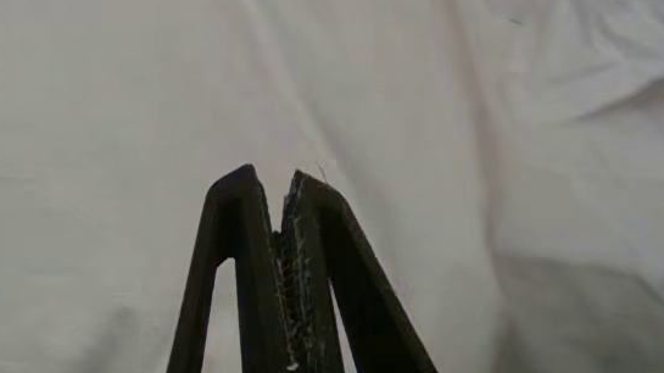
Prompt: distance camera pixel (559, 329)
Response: Roughly 0.451m from the viewpoint.

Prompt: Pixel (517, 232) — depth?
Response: 0.442m.

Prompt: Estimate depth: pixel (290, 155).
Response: That's 0.390m.

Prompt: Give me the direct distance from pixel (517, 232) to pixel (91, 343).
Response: Looks like 0.236m.

